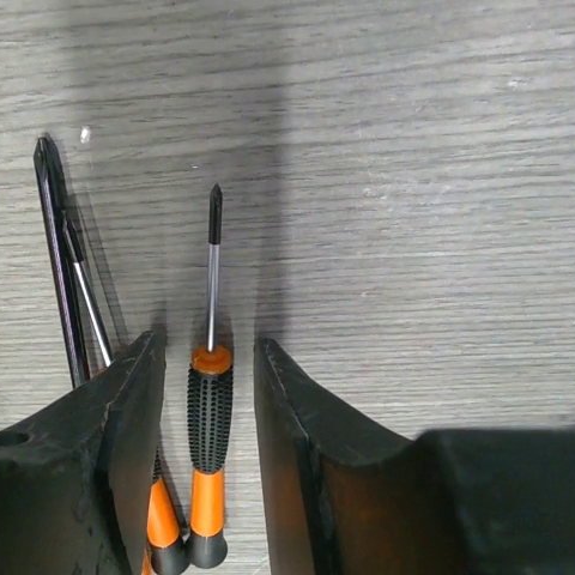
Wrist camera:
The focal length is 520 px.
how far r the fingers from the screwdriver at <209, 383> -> 0.4 in
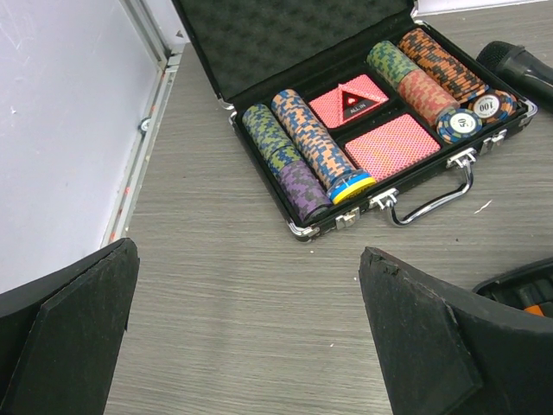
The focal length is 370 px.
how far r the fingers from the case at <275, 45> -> 16.2 in
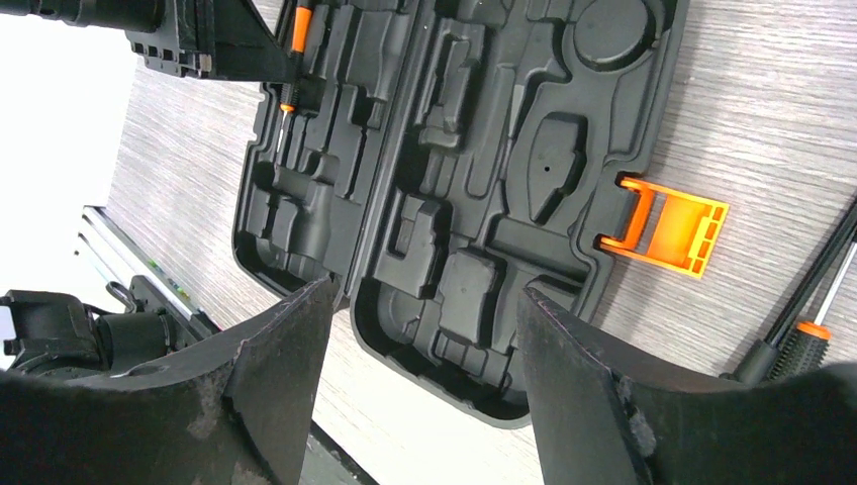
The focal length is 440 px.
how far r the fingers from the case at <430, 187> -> 5.8 in
